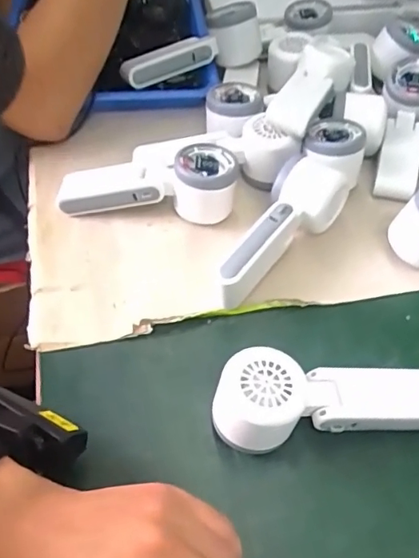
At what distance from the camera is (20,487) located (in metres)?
0.27

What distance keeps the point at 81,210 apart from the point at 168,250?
101mm

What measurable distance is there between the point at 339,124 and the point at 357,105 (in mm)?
49

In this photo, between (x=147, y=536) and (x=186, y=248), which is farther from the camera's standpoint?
(x=186, y=248)

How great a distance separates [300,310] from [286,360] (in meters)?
0.10

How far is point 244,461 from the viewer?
0.34 metres

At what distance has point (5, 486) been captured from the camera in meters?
0.26

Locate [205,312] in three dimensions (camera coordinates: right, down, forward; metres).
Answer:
(-0.004, 0.028, 0.422)

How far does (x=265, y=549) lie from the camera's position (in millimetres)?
312

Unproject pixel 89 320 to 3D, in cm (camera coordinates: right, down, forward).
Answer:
(-9.8, 3.5, 41.9)

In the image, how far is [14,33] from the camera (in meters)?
0.52

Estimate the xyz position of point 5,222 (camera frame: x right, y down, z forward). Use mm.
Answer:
(-301, -82, 771)

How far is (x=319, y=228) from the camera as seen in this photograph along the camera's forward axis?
0.48 meters

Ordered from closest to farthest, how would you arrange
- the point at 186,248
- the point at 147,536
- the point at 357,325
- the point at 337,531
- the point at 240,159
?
the point at 147,536 < the point at 337,531 < the point at 357,325 < the point at 186,248 < the point at 240,159

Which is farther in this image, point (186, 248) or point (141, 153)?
point (141, 153)

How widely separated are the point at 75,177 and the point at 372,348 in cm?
32.1

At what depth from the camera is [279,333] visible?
421 mm

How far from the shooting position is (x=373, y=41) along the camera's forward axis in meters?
0.67

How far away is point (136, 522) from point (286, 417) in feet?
0.38

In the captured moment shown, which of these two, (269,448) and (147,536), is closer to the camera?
(147,536)

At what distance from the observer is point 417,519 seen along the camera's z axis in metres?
0.32

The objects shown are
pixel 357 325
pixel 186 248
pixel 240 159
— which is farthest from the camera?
pixel 240 159
